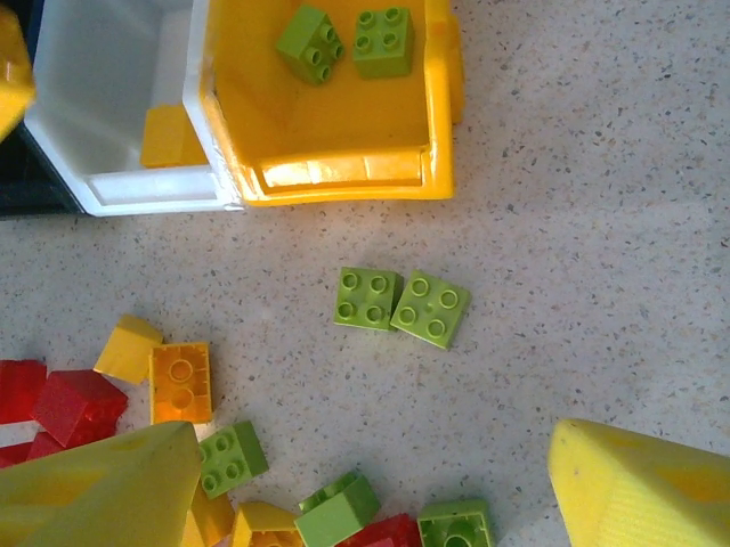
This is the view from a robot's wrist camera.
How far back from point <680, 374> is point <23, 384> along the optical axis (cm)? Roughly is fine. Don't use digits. Ten centimetres.
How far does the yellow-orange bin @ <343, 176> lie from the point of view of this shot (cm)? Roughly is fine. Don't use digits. Twenty-three centimetres.
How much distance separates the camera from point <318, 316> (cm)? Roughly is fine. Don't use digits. Twenty-seven centimetres.
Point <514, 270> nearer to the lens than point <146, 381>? Yep.
